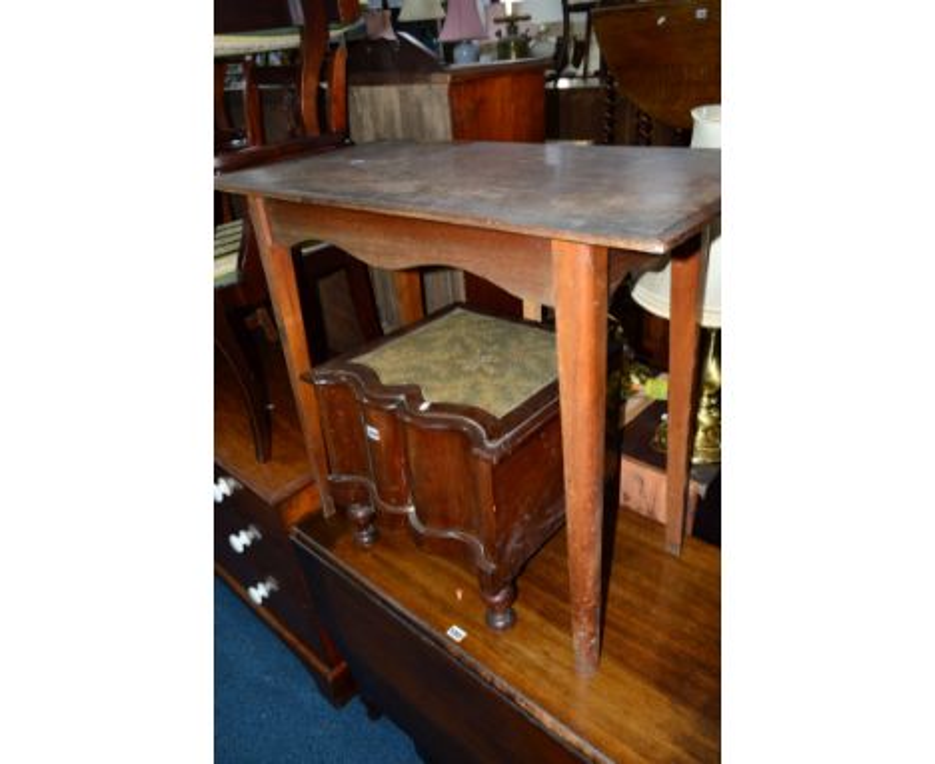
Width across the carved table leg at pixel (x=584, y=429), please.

0.06 m.

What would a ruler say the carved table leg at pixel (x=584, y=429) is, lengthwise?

0.68 m.

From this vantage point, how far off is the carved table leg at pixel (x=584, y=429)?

1.39 m.

